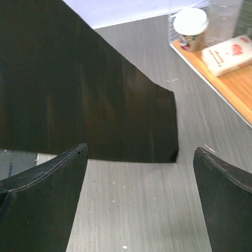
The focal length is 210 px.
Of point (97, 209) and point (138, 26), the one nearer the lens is point (97, 209).
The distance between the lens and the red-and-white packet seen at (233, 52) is 43.5 centimeters.
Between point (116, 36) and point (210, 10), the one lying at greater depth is point (116, 36).
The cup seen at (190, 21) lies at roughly 44.2 centimeters from the camera.
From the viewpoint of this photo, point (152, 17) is 60.2 centimeters away.
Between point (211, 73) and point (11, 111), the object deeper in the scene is point (211, 73).
